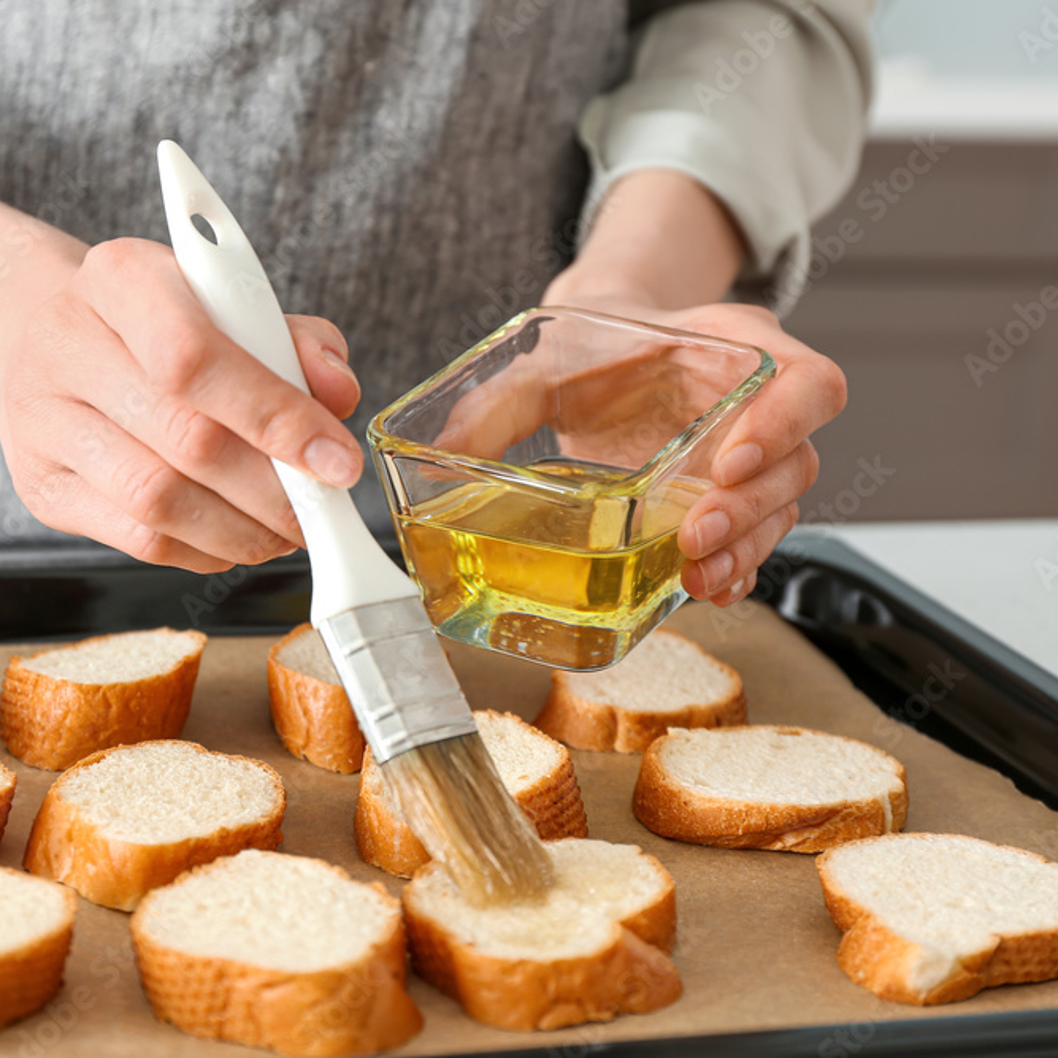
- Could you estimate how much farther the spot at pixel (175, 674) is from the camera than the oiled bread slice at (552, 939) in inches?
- 5.1 inches behind.
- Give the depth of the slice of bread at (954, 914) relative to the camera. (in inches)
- Roughly 20.7 inches from the viewpoint.
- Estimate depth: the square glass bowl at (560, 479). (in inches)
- Close to 21.1 inches.
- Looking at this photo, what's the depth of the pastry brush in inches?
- The pastry brush sits about 20.4 inches away.
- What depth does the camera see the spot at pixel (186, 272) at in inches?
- Close to 20.7 inches.
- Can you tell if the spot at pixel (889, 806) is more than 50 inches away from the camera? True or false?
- False
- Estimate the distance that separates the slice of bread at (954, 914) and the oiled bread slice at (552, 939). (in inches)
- ~3.9 inches
